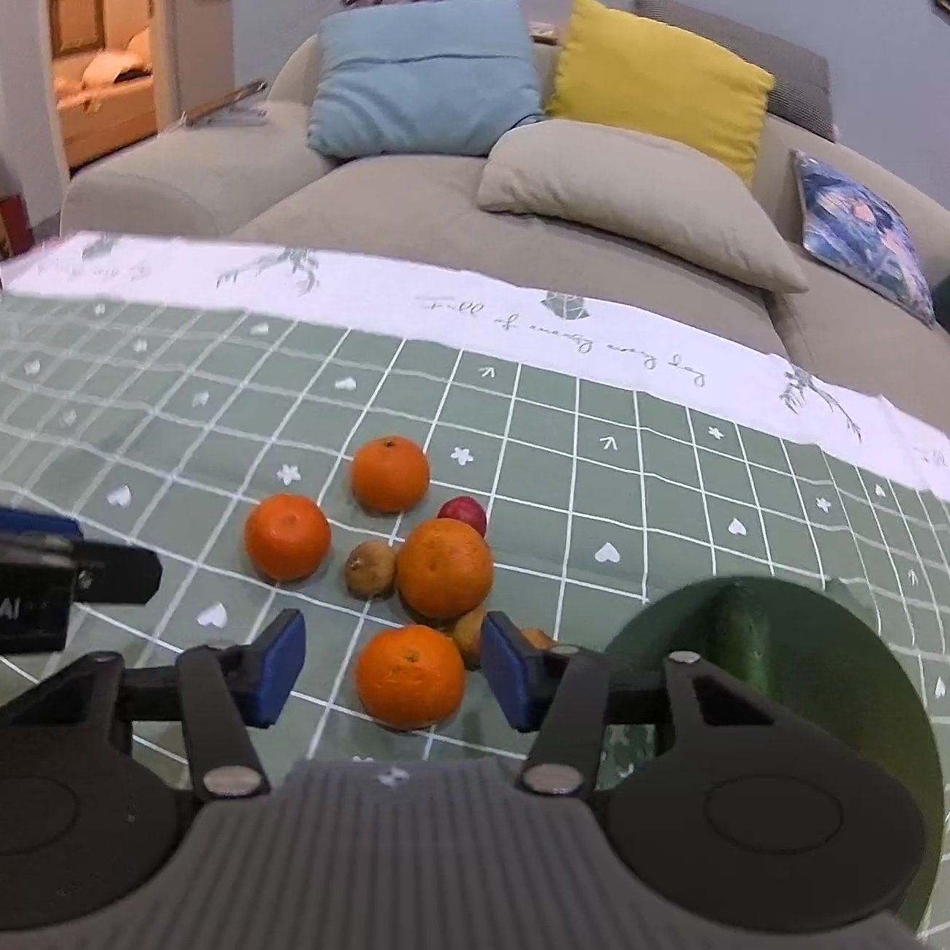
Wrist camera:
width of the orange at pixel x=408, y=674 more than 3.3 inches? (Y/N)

N

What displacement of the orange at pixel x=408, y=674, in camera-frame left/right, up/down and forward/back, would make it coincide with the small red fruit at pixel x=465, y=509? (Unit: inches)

Right 1.2 inches; up 2.5 inches; forward 2.8 inches

